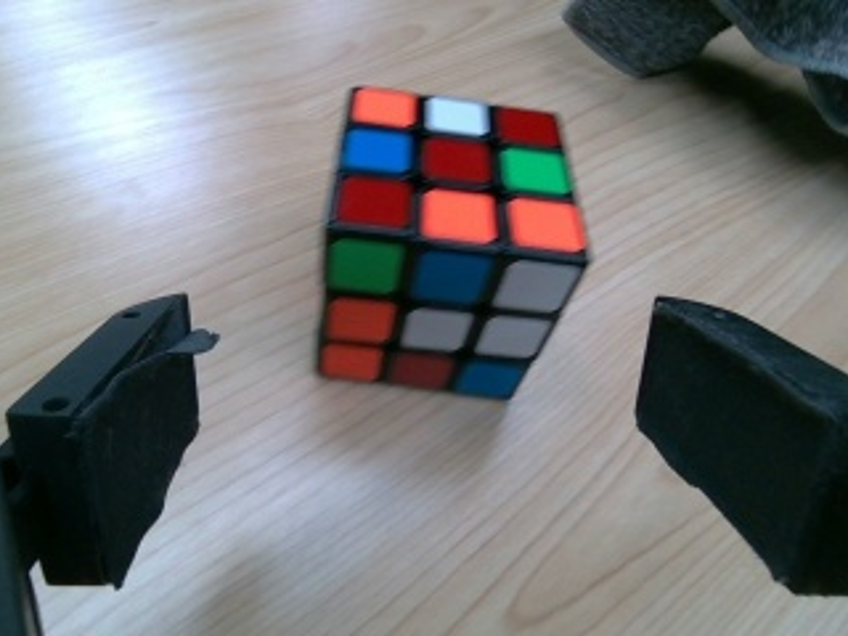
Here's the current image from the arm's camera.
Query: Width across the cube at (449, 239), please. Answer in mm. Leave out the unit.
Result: 54
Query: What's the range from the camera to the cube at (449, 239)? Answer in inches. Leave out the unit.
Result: 4.6
